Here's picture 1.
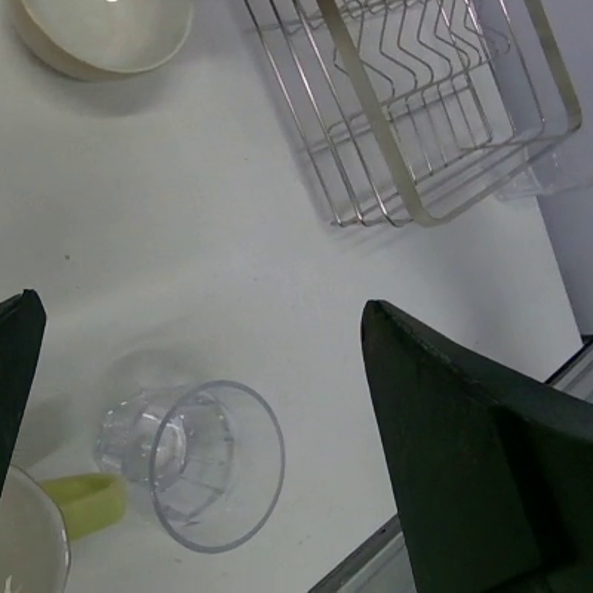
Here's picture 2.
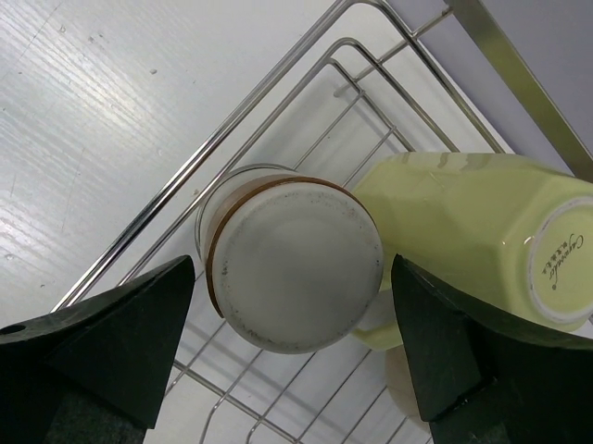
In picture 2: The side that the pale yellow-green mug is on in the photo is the right.
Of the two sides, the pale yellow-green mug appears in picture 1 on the left.
